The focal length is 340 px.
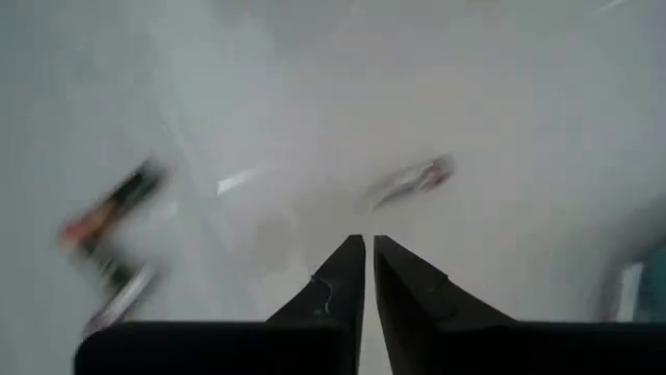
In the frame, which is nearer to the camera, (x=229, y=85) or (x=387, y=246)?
(x=387, y=246)

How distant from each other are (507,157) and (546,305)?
0.097m

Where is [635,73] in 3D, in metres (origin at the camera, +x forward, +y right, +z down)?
(0.219, 0.196, -0.076)

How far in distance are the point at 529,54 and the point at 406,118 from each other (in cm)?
9.1

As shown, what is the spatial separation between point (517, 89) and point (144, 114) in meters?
0.241

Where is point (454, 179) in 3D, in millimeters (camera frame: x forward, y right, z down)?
(215, 75, -6)

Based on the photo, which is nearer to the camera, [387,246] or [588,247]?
[387,246]

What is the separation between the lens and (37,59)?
0.215 metres

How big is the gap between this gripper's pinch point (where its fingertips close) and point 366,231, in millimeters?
104

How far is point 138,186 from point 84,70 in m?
0.084

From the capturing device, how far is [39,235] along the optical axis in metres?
0.211

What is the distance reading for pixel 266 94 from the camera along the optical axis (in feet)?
0.707

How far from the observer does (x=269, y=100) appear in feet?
0.706

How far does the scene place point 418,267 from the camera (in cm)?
7.9

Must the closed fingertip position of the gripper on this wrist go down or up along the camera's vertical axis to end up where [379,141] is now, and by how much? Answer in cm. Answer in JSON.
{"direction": "up", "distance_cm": 4.9}

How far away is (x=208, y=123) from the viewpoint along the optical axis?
0.214 metres

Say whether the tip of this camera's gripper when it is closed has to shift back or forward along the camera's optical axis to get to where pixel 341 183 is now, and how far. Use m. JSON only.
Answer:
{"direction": "forward", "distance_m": 0.104}

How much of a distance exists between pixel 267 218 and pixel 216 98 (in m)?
0.083

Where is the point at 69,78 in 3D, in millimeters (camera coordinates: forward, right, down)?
(215, -171, -71)

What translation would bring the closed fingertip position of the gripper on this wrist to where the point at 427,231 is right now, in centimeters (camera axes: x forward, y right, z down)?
(10.4, 4.7, 0.8)

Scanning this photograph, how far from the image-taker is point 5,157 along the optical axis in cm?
21.2

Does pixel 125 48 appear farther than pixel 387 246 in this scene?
Yes

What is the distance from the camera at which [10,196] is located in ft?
0.694

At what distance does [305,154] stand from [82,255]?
153 millimetres

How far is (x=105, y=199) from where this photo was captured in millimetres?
211
